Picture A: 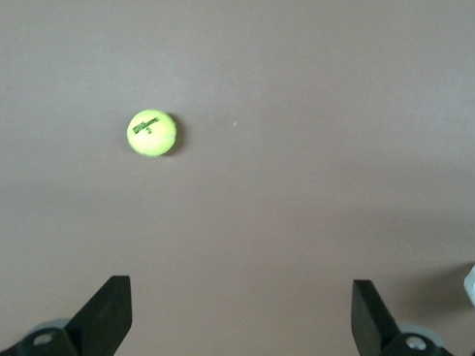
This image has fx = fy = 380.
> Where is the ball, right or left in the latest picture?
left
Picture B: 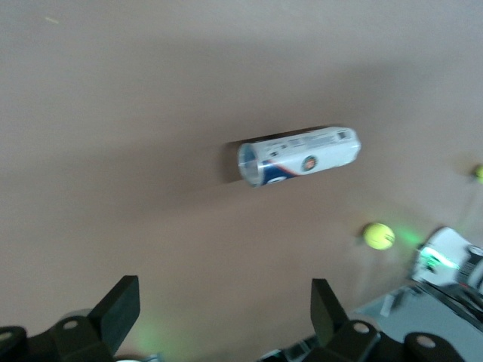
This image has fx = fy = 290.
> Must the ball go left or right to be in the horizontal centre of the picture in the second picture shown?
left
